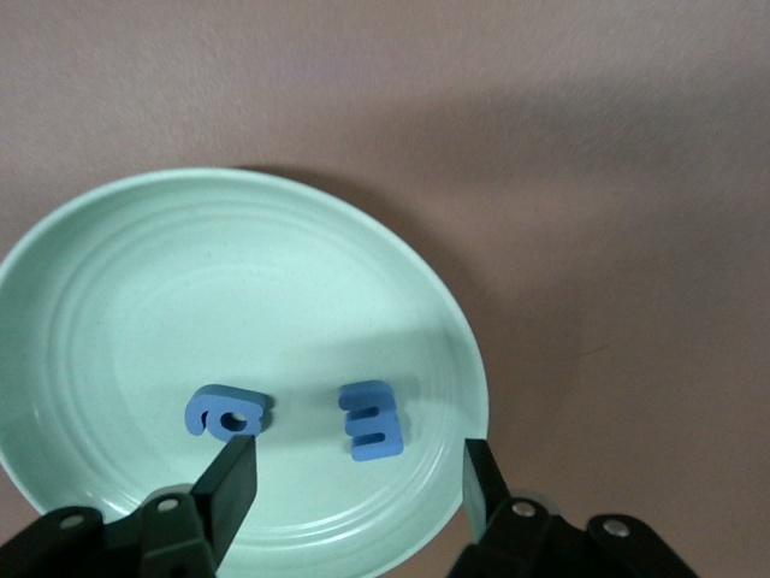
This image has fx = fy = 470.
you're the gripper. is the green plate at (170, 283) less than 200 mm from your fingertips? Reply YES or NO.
YES
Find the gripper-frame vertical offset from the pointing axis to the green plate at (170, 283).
up 64 mm
